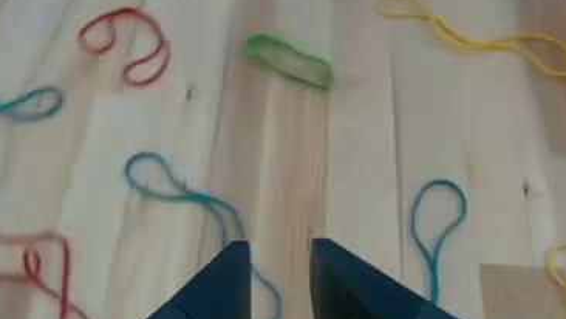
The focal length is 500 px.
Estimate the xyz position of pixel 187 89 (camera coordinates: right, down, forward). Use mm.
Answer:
(-72, -52, 372)

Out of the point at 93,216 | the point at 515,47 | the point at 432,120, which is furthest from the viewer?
the point at 515,47

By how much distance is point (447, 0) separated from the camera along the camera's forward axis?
40.5 cm

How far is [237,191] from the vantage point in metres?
0.327

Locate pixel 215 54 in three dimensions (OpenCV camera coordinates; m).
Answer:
(-0.053, -0.081, 0.388)

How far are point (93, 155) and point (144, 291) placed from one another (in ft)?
0.360

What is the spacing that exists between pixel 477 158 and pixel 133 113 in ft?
0.780

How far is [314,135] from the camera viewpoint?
34.7 cm

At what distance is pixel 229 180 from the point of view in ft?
1.085

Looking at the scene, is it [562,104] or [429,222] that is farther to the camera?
[562,104]

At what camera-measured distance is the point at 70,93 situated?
0.374 m

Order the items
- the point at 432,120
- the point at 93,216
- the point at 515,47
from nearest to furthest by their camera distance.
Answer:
the point at 93,216
the point at 432,120
the point at 515,47

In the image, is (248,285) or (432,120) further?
(432,120)

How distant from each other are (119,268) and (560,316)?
0.253m

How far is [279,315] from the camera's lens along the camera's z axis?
0.934ft

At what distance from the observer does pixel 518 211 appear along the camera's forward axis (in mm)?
314

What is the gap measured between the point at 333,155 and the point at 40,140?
0.211 m

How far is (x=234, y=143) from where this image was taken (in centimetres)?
34.6

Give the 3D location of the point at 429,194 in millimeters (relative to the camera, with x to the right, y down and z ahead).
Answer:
(90, 22, 321)

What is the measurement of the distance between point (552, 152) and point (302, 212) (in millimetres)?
164

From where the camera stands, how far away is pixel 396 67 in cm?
37.4

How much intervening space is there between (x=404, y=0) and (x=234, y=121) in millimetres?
171

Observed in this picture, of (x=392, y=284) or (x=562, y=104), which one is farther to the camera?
(x=562, y=104)
